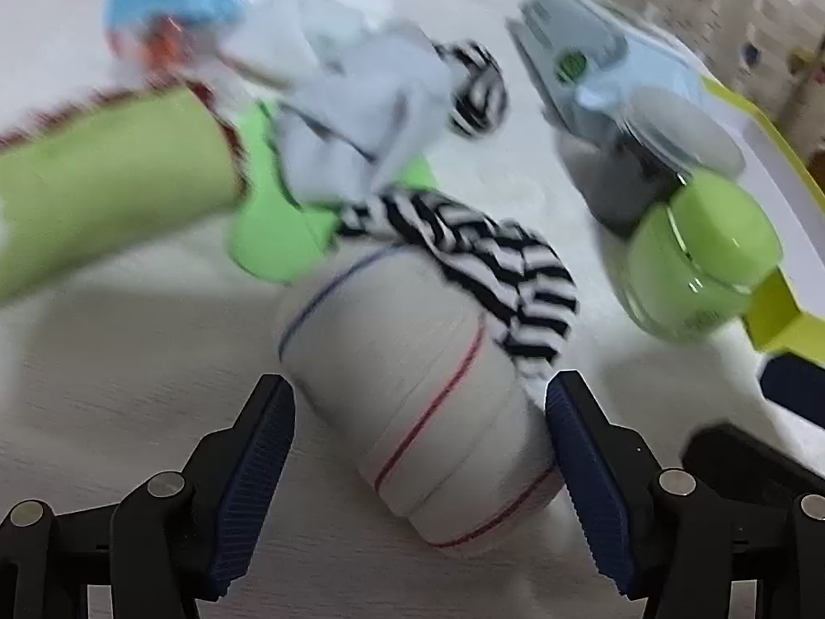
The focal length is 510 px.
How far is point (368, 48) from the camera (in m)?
0.19
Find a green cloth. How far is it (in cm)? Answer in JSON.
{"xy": [136, 169], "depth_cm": 13.8}
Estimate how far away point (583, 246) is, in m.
0.22
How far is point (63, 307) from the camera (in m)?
0.13
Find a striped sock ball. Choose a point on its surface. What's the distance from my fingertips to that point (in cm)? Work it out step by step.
Where the fingertips would meet: pixel (415, 383), depth: about 13.1 cm
Striped sock ball: pixel (392, 354), depth: about 10.4 cm
Ahead = object depth - fingertip depth = 10.4 - 13.1 = -2.7 cm
Right of the fingertips: about -0.5 cm
Down from the fingertips: about -1.3 cm
Total distance = sqrt(ahead^2 + right^2 + down^2) = sqrt((-2.7)^2 + (-0.5)^2 + (-1.3)^2) = 3.0 cm
